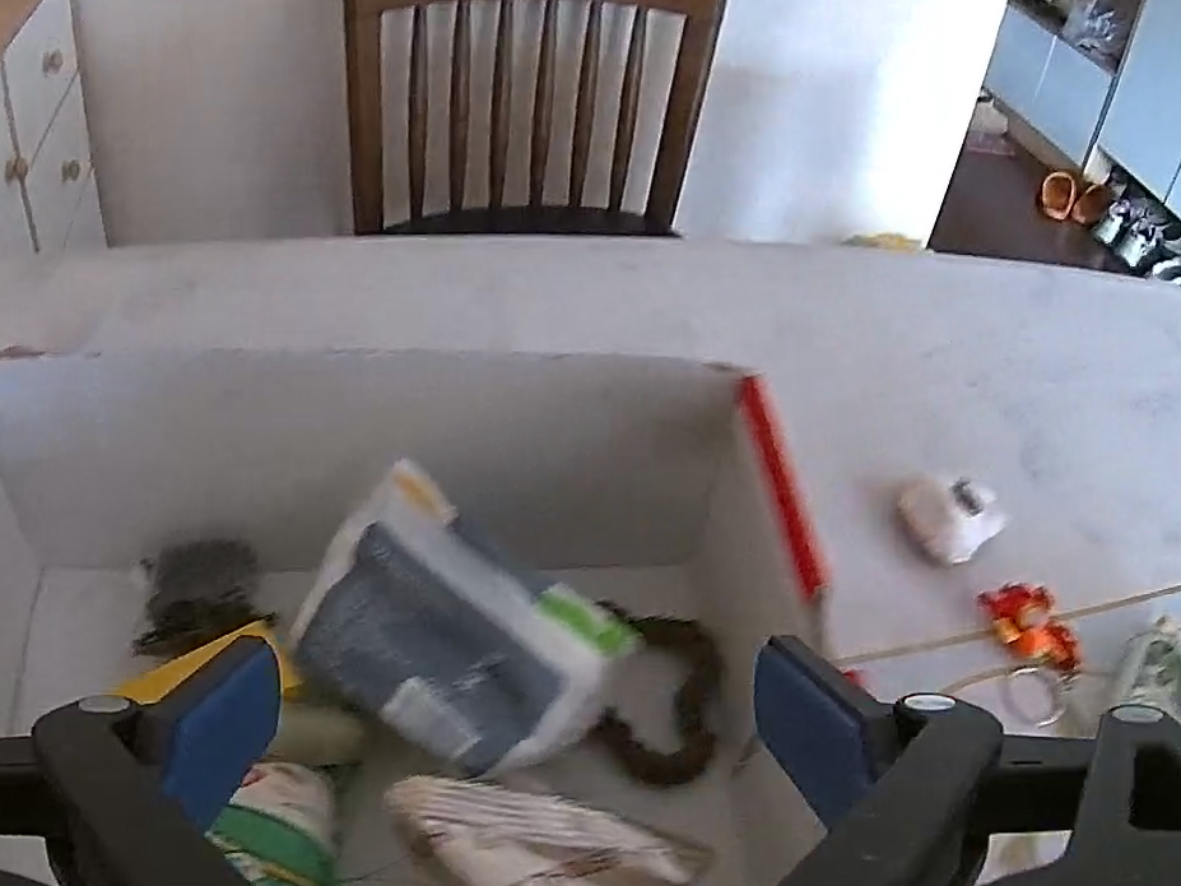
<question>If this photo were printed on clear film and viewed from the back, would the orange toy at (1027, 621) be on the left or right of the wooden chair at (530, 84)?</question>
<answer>left</answer>
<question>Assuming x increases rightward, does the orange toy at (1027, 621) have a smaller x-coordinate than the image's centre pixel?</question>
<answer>no</answer>
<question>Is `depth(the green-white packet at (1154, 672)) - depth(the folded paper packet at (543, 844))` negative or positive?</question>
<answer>positive</answer>
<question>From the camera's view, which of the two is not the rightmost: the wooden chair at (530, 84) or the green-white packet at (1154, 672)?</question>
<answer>the wooden chair</answer>
